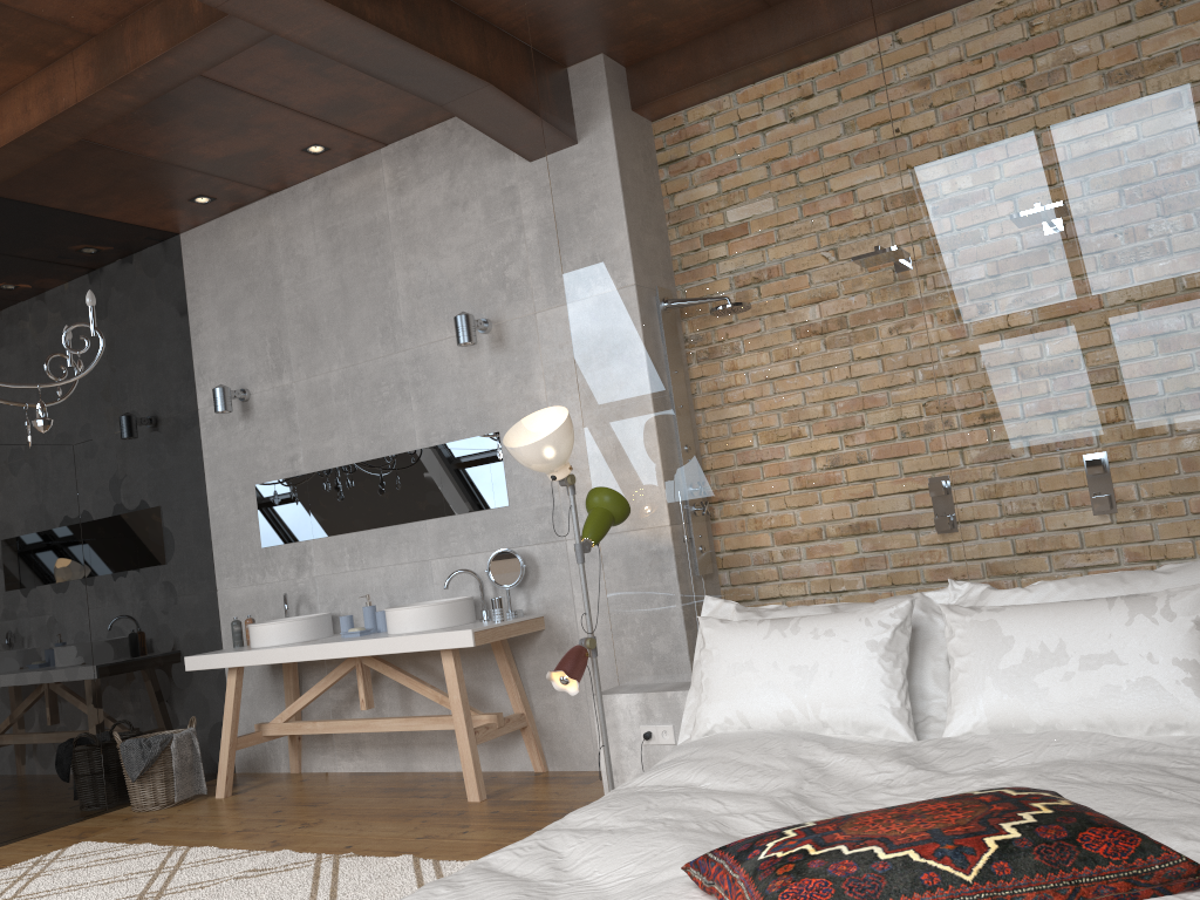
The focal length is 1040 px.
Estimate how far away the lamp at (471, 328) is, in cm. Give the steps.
Edge pixels: (454, 327), (490, 327)
Physical size ≈ 18.0 cm
Apparent size = 490 - 454 = 36 px
Distance from the camera = focal length * physical size / apparent size = 1040 * 18.0 / 36 = 520.0 cm
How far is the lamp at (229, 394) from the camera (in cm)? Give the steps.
Edge pixels: (212, 395), (250, 395)
Physical size ≈ 22.1 cm
Apparent size = 250 - 212 = 38 px
Distance from the camera = focal length * physical size / apparent size = 1040 * 22.1 / 38 = 604.8 cm
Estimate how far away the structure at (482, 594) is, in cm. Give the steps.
Edge pixels: (445, 580), (489, 617)
Physical size ≈ 28.8 cm
Apparent size = sqrt((489 - 445)^2 + (617 - 580)^2) = 57 px
Distance from the camera = focal length * physical size / apparent size = 1040 * 28.8 / 57 = 525.5 cm
